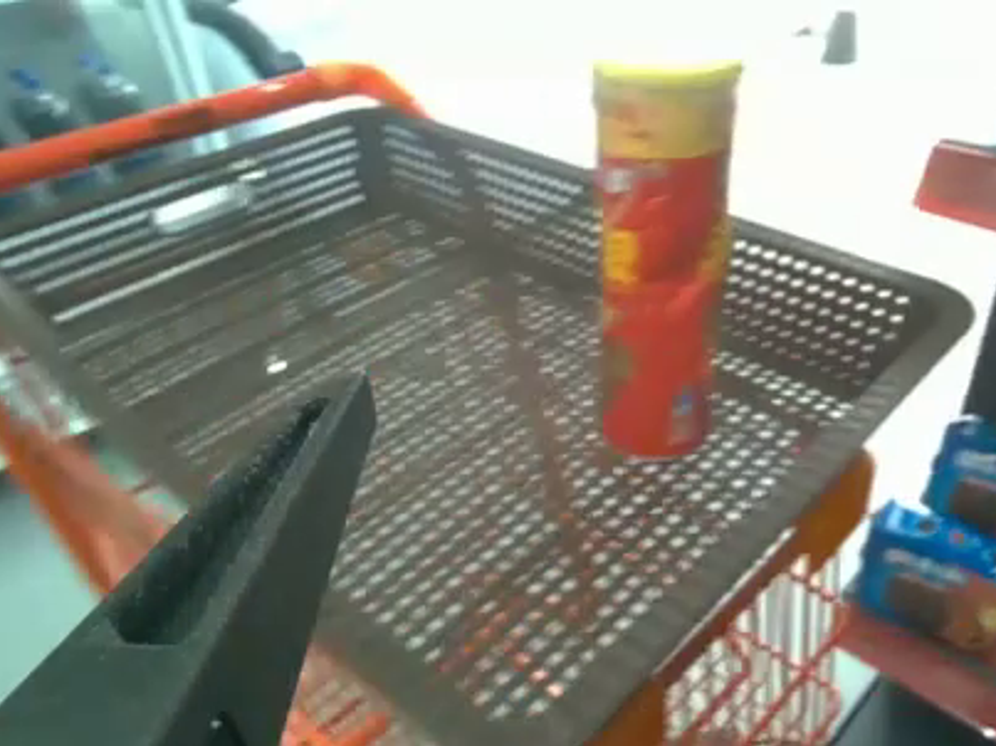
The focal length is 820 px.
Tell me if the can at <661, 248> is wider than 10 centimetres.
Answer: Nope
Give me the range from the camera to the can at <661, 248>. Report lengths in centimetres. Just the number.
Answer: 36
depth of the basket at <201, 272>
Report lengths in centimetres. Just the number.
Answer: 59
